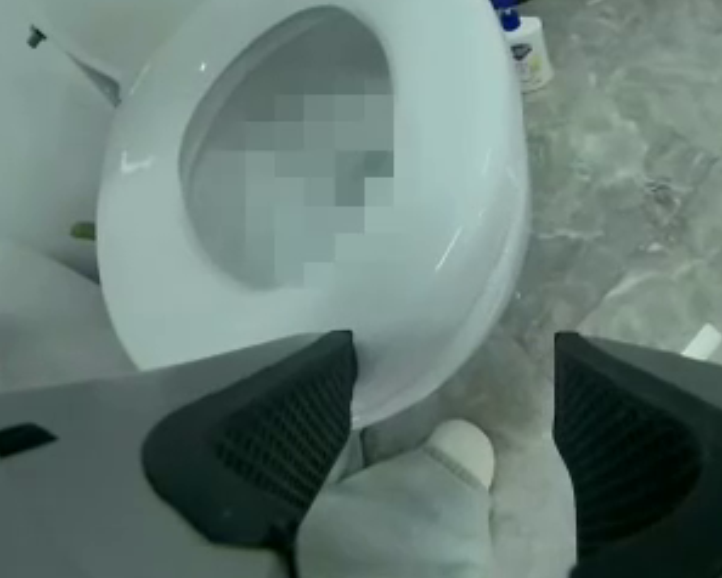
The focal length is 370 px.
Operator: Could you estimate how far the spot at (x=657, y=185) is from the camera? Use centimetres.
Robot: 40.5 centimetres
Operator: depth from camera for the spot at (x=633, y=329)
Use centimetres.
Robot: 40.9 centimetres
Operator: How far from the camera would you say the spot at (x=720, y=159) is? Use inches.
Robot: 13.8 inches
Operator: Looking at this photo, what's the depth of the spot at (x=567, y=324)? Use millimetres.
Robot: 458 millimetres
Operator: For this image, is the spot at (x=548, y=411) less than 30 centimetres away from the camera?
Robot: no
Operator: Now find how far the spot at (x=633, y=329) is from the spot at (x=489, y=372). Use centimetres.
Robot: 19.9 centimetres
